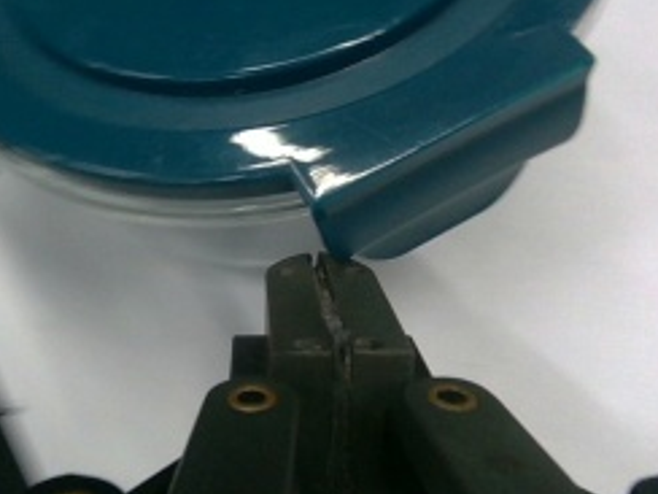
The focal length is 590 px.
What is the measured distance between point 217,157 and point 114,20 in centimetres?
3.8

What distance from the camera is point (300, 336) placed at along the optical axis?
0.080 meters

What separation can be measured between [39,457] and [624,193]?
16.4cm

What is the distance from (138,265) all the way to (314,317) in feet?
0.301

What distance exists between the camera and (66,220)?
16.9cm

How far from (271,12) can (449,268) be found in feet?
0.282

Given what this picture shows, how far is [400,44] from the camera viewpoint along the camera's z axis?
8.7 cm

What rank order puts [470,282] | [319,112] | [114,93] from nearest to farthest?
[319,112] < [114,93] < [470,282]

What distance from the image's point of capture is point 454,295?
15.2 cm

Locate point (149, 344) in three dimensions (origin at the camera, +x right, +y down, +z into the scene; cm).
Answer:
(-4.8, 2.6, 15.0)

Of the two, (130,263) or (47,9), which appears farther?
(130,263)

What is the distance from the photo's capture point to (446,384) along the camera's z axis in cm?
7.4

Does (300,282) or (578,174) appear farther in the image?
(578,174)

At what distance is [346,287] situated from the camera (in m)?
0.093

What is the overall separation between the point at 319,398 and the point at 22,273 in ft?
0.402

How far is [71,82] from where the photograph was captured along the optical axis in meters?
0.105

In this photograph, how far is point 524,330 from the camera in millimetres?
147

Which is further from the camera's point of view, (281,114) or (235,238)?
(235,238)

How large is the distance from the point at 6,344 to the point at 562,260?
0.149 metres

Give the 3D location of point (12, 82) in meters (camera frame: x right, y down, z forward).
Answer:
(-0.052, -0.027, 0.093)

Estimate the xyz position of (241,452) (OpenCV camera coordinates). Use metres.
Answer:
(-0.009, 0.021, 0.059)

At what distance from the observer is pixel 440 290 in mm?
152

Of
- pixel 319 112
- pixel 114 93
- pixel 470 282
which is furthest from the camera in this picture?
pixel 470 282
